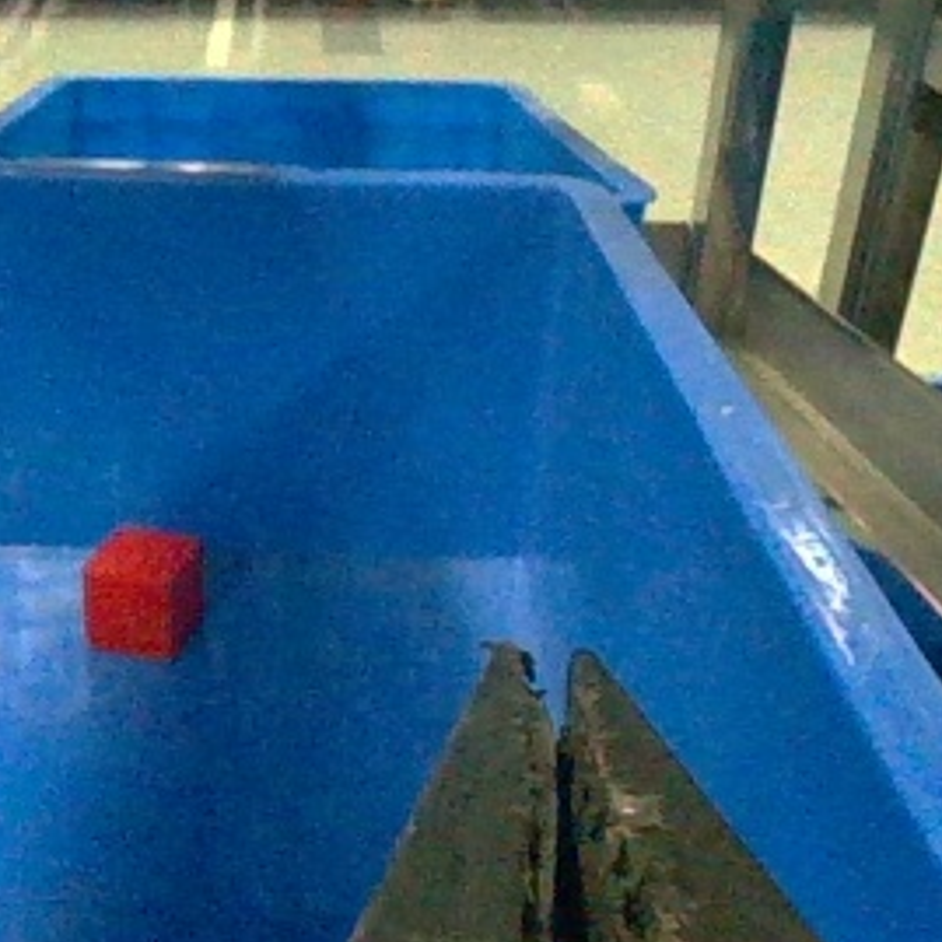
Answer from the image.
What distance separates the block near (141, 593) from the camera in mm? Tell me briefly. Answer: About 524 millimetres from the camera.
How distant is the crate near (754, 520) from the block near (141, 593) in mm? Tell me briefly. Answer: Somewhere around 303 millimetres.
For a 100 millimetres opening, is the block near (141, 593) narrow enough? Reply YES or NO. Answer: YES
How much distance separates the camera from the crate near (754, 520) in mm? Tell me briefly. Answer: The camera is 276 millimetres from the crate near (754, 520).
